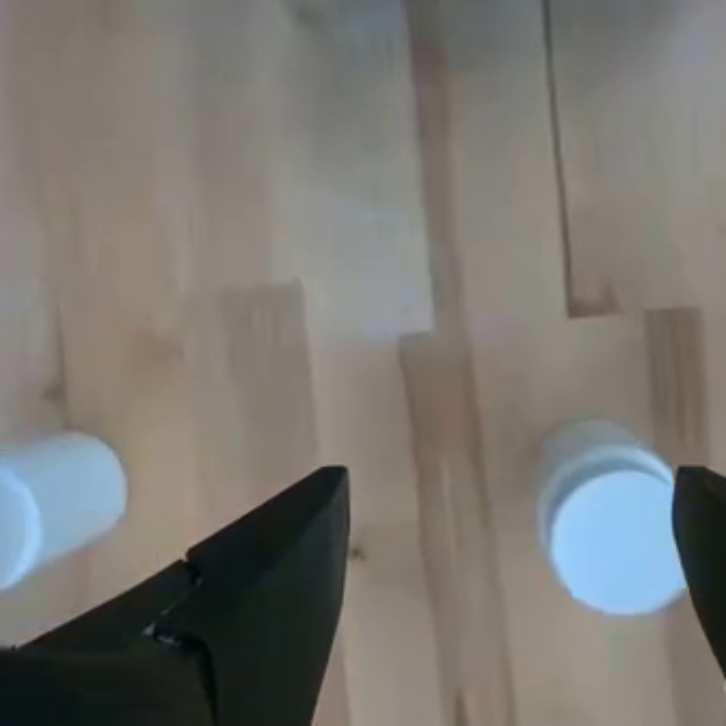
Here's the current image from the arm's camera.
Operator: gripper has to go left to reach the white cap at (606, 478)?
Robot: no
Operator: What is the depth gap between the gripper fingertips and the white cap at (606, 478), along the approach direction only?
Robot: 4.5cm
